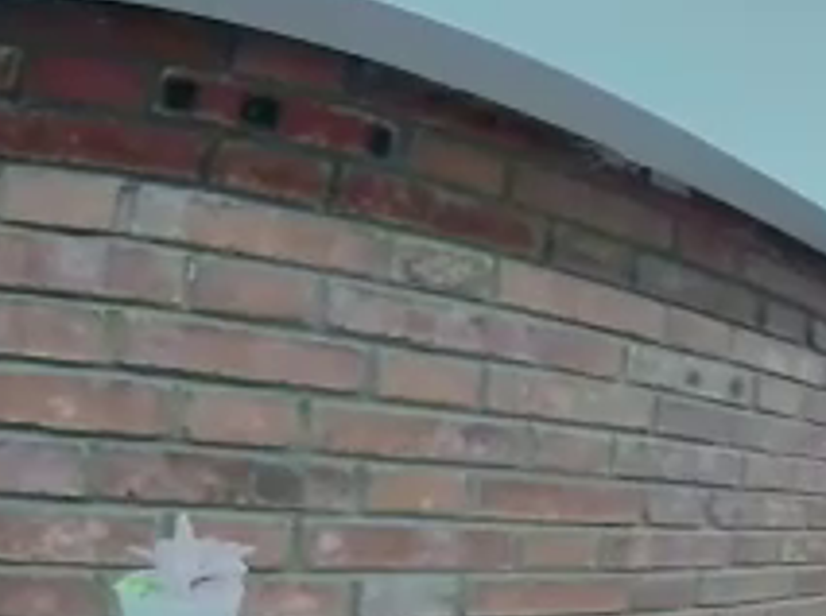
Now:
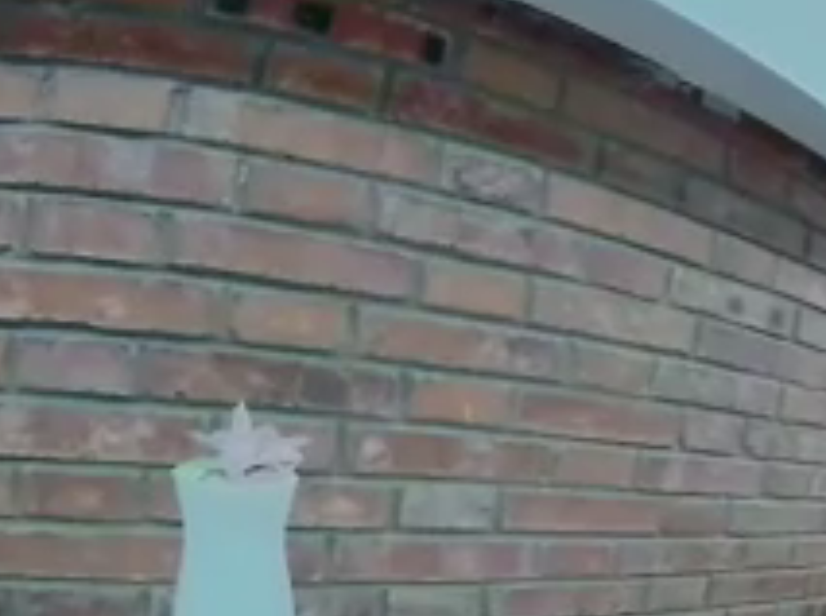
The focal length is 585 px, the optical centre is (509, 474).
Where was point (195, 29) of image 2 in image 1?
[143, 125]
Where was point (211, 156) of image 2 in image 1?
[160, 255]
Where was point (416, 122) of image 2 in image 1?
[365, 214]
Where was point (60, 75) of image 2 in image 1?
[9, 173]
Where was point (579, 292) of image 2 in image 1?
[534, 376]
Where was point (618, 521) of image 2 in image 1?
[585, 602]
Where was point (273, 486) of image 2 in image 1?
[219, 591]
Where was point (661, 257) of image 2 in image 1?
[615, 336]
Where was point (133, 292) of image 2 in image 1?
[84, 392]
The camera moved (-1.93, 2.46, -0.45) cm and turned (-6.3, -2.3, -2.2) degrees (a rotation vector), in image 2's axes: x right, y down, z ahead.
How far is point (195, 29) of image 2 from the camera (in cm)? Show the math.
Same point in image 1: (143, 125)
Lens distortion: too large to triangulate
Depth ≈ 40.9 cm
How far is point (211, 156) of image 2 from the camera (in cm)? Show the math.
Same point in image 1: (160, 255)
Lens distortion: too large to triangulate
Depth ≈ 44.9 cm
